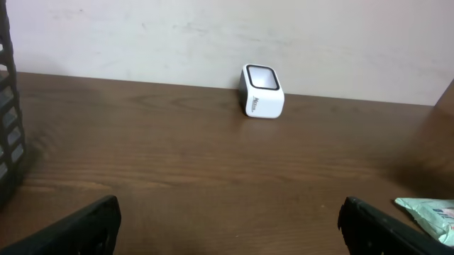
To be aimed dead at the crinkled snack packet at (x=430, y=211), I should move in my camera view down.
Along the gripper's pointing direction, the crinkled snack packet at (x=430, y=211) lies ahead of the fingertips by 17.3 centimetres.
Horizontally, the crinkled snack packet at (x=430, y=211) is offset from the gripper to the right.
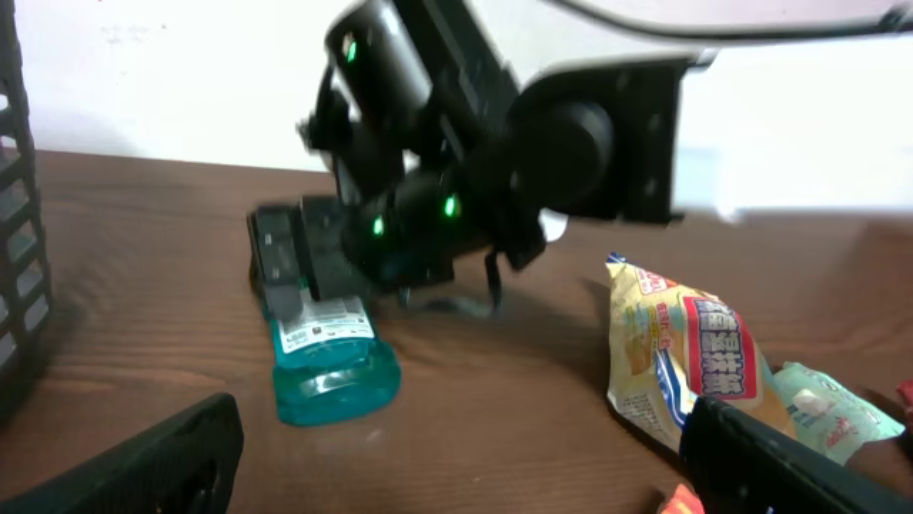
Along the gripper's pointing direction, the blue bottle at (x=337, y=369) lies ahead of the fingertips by 14.4 centimetres.
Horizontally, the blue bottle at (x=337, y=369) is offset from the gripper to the left.
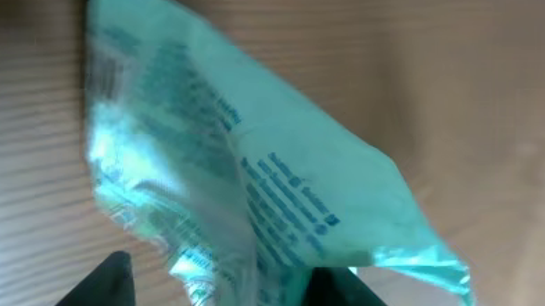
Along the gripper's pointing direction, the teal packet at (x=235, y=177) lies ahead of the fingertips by 1.1 centimetres.
